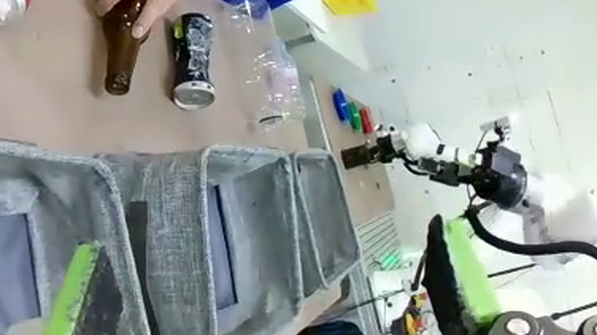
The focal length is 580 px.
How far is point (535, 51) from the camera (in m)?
3.064
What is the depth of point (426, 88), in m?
3.309
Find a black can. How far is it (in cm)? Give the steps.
Location: (191, 29)
Opposite edges: (192, 13), (194, 108)
Size in pixels = sqrt((194 - 192)**2 + (108 - 13)**2) = 95 px
True size ~ 13.1 cm
Depth = focal length * true size / size in pixels = 580 * 13.1 / 95 = 80.0 cm
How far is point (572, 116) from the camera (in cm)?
294.5
